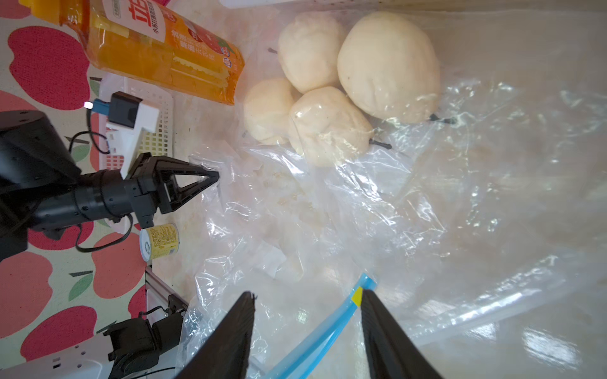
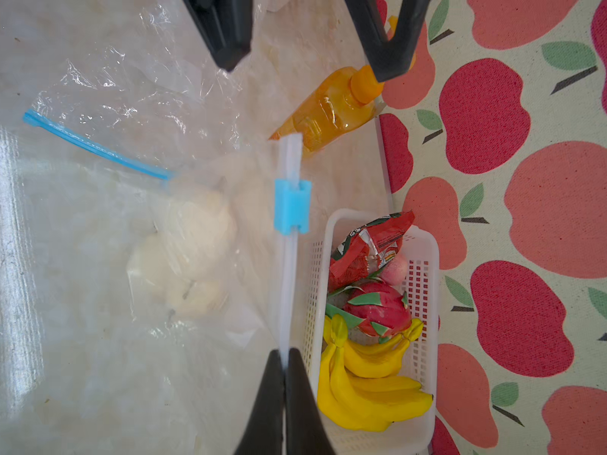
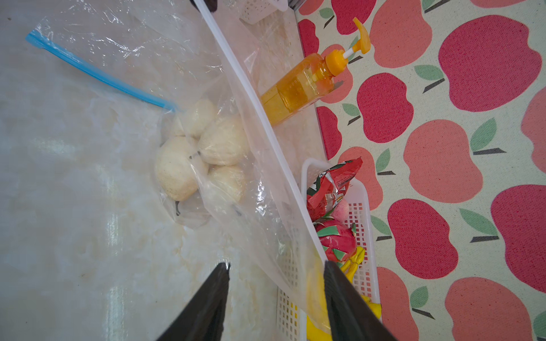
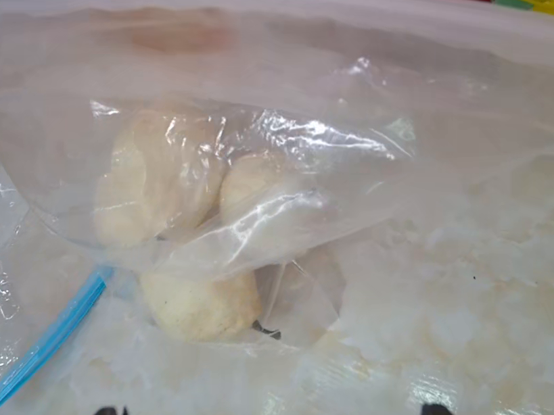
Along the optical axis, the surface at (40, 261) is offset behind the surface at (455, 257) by 5 in.
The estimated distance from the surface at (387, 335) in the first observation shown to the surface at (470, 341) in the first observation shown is 7 in.
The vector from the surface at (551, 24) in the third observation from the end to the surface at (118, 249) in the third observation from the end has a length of 28 in.
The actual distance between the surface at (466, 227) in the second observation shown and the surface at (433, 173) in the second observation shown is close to 5 in.
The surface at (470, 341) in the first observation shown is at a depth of 7 in.
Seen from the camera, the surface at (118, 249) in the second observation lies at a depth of 13 in.
